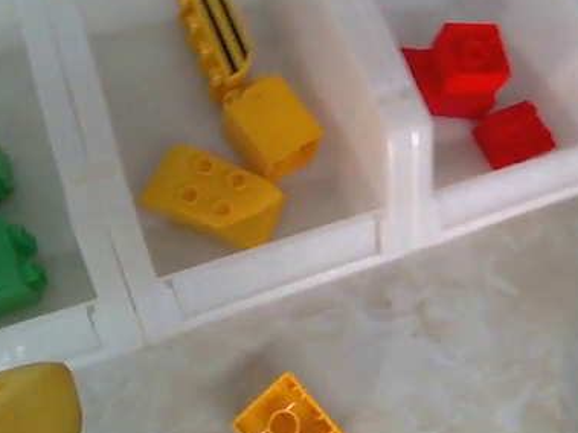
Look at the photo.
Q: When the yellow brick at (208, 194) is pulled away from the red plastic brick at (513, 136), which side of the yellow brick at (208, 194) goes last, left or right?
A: Right
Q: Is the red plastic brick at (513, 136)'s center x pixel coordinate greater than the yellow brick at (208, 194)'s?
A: Yes
